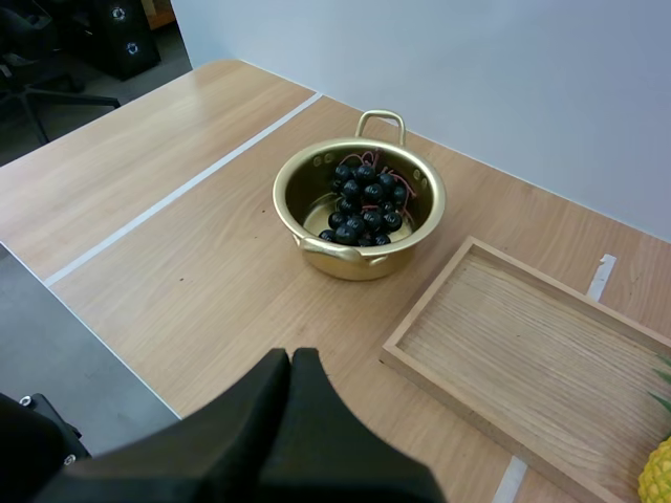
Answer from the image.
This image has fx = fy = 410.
### Estimate the true distance between the spot at (561,259) and the spot at (544,253).
0.018 m

### Of the spot at (213,356) and the spot at (561,259), which sits deeper in the scene?
The spot at (561,259)

### How far off is the spot at (269,319) from whoever took this picture?
0.385 m

### What's the depth to the spot at (544,253)?
0.436 m

### Quick one: depth of the spot at (650,221)?
0.443 m

